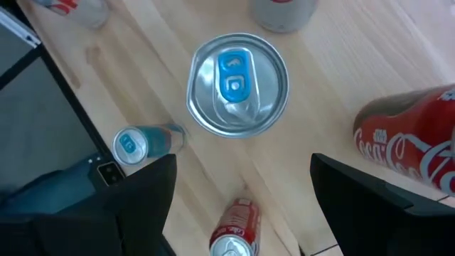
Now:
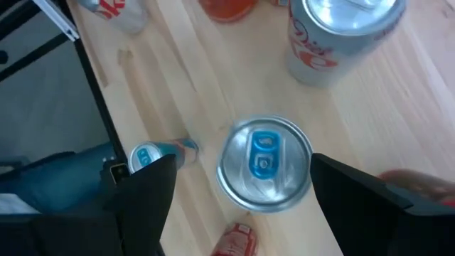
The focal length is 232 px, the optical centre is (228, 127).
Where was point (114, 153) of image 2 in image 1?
[100, 154]
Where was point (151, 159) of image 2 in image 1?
[136, 144]
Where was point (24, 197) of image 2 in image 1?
hidden
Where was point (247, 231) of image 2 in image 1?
[247, 203]
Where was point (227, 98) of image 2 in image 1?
hidden
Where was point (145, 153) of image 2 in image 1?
[128, 138]
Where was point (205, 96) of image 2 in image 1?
[182, 78]
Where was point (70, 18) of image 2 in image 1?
[27, 24]
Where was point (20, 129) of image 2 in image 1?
[1, 160]
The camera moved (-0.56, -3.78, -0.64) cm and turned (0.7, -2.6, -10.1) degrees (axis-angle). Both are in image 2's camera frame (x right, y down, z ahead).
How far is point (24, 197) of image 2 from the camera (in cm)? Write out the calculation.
In image 1: hidden, so can't triangulate
Depth by eye ≈ 79.8 cm
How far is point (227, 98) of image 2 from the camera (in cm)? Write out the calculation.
In image 1: hidden, so can't triangulate
Depth by eye ≈ 26.3 cm
